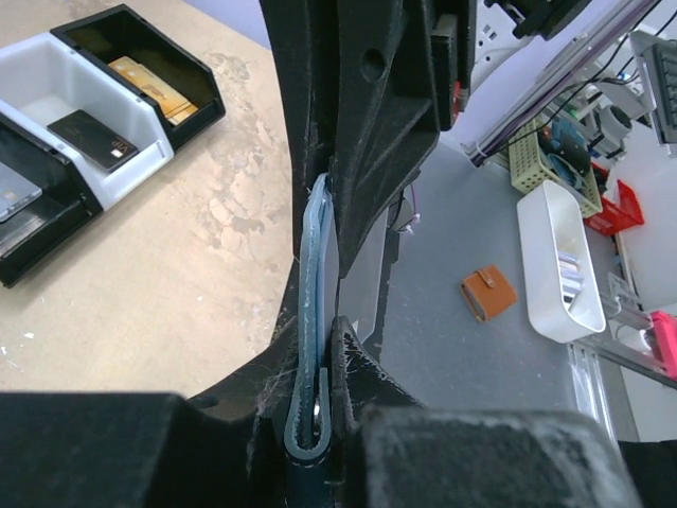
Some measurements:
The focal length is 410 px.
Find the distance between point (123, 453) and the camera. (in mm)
around 31mm
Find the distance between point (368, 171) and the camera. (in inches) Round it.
around 6in
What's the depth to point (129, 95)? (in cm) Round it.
around 49cm
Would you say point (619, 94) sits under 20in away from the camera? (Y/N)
N
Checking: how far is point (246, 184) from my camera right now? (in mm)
around 605mm
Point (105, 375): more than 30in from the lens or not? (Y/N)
N
